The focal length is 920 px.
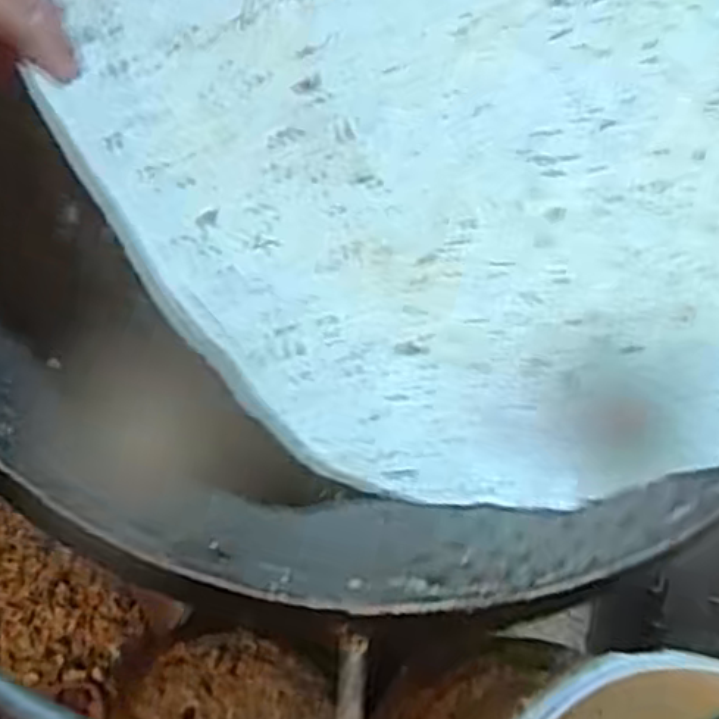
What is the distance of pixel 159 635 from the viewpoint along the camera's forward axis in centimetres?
125.8

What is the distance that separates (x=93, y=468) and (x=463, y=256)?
0.778 ft

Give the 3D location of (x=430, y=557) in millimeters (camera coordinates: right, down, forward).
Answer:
(34, 99, 485)

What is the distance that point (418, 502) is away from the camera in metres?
0.491

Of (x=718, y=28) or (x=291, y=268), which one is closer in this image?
(x=291, y=268)

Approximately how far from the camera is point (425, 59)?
56.2cm

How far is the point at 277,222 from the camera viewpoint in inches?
20.18

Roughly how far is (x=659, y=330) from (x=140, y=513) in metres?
0.303

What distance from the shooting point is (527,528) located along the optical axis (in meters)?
0.494

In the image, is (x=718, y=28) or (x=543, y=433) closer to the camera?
(x=543, y=433)

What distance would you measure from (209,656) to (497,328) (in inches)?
26.23

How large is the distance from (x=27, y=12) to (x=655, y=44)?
393 mm

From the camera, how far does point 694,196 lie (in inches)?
22.42

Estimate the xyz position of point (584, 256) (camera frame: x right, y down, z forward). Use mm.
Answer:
(128, -61, 546)

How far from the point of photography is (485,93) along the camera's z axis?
56.3 centimetres

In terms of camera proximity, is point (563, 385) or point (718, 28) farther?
point (718, 28)

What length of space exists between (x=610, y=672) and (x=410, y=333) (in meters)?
0.311

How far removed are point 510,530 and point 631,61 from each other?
307mm

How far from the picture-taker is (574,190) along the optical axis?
559 millimetres

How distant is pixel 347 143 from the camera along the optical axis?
0.539 m

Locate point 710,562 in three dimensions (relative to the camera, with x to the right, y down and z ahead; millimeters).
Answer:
(371, 213, 1054)
